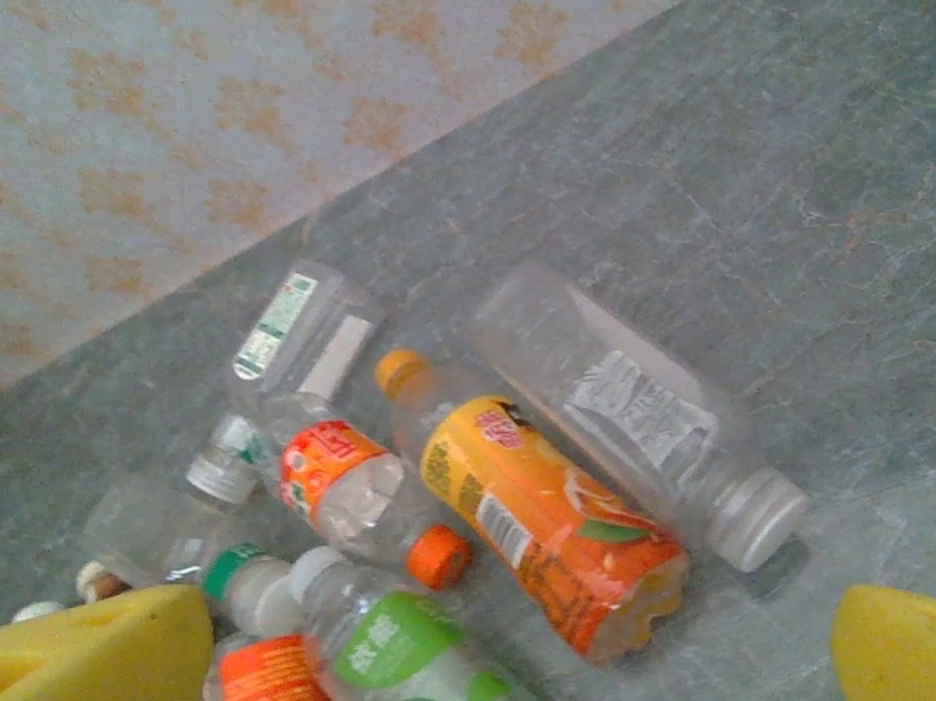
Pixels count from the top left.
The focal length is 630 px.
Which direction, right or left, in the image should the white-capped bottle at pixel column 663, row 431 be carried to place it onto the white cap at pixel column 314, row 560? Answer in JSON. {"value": "left"}
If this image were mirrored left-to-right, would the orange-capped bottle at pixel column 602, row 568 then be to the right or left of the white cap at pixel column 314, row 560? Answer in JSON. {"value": "left"}
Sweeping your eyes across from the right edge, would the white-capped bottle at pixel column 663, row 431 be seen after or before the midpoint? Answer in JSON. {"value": "before"}
